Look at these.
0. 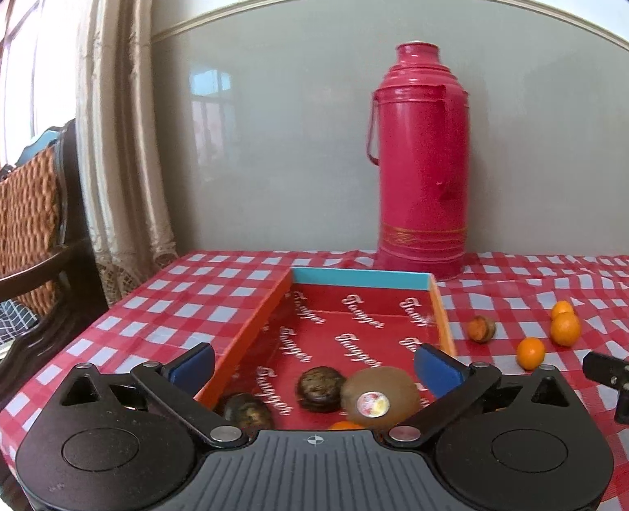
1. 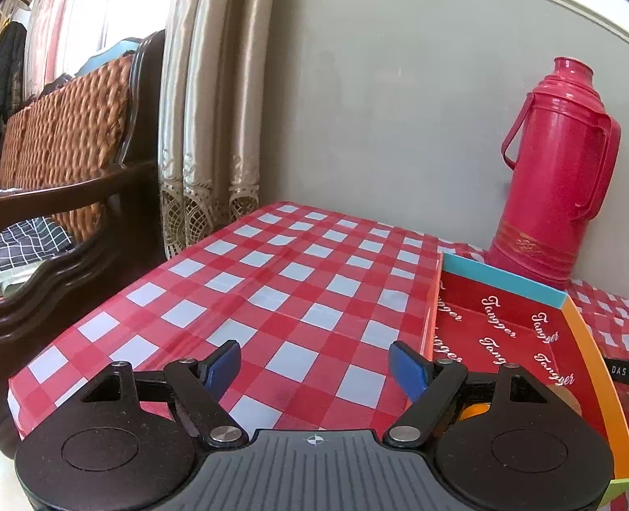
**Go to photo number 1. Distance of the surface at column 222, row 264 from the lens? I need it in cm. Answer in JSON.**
{"estimate_cm": 33.8}

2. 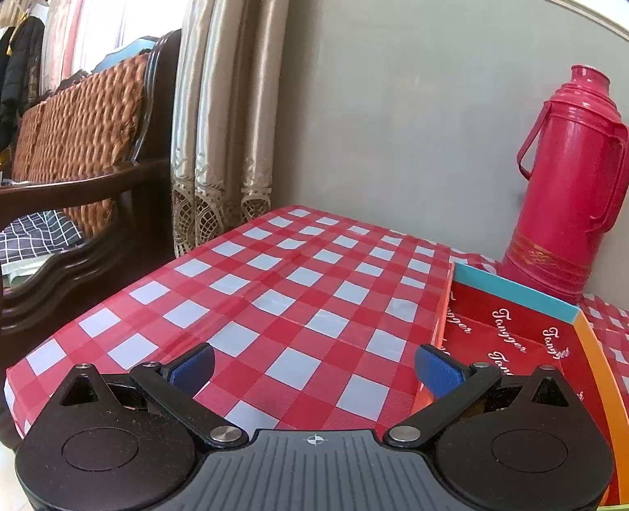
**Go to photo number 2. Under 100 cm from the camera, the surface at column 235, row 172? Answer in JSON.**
{"estimate": true}

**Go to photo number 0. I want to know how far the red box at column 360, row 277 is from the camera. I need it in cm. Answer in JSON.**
{"estimate_cm": 34.2}

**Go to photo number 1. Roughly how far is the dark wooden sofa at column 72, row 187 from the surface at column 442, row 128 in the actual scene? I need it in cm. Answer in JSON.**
{"estimate_cm": 64.5}

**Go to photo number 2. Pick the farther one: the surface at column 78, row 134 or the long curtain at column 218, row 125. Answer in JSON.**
{"estimate": "surface at column 78, row 134"}

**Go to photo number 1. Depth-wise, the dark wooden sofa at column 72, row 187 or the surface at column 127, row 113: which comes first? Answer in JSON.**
{"estimate": "dark wooden sofa at column 72, row 187"}

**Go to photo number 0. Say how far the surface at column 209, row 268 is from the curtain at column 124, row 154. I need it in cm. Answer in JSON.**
{"estimate_cm": 31.8}

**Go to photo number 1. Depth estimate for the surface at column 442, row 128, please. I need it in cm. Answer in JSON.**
{"estimate_cm": 46.1}

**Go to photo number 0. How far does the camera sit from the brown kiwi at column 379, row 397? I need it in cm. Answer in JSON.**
{"estimate_cm": 18.3}

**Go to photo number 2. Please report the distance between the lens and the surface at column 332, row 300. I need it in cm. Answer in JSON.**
{"estimate_cm": 29.8}

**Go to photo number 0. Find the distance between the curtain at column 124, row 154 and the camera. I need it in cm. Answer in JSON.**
{"estimate_cm": 52.6}

